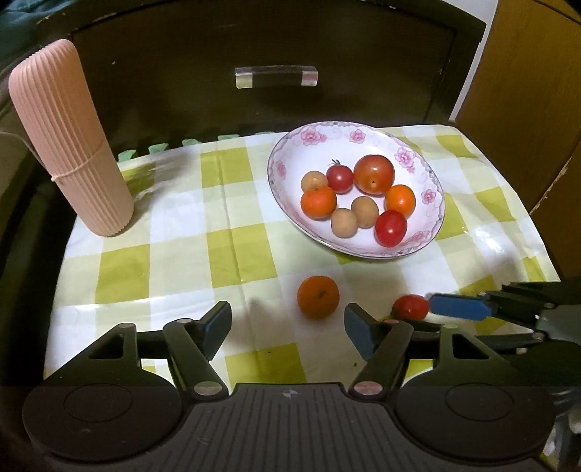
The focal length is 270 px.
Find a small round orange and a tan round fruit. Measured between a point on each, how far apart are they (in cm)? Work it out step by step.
Small round orange: pixel (317, 295), depth ~ 19.8 cm
Tan round fruit: pixel (364, 205), depth ~ 24.0 cm
Offset across the image ~ 8.7 cm
Depth offset = 24.0 - 19.8 = 4.2 cm
Straight-line distance = sqrt(offset across the image**2 + depth offset**2) = sqrt(8.7**2 + 4.2**2) = 9.7 cm
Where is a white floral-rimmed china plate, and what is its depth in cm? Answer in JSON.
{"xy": [309, 148], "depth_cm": 29.6}
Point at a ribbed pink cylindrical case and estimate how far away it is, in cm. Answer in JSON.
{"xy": [83, 156], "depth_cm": 15.4}
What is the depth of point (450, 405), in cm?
4.8
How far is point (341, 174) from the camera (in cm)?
26.2
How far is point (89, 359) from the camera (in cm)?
6.2
